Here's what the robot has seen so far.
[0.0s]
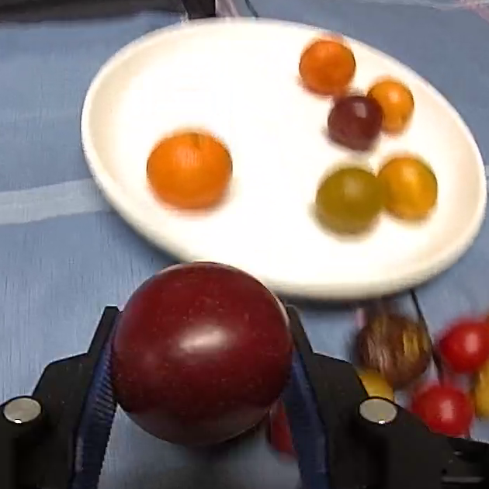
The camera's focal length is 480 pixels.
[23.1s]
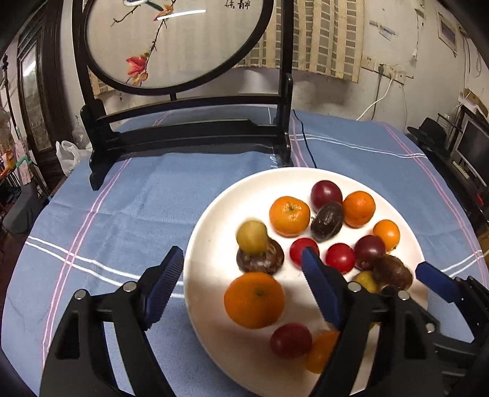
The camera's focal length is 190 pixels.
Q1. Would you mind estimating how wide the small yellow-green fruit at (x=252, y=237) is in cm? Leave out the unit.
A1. 2.5

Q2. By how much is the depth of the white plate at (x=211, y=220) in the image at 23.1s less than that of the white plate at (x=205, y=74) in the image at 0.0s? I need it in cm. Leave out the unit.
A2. 17.0

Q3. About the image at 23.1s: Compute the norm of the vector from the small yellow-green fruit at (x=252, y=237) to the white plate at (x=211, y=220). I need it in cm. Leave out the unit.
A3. 5.4

